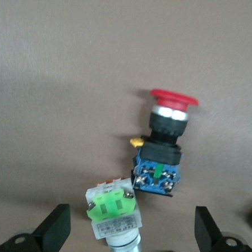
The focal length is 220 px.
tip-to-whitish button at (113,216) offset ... Left 1.5 cm; up 0.3 cm; back 0.1 cm
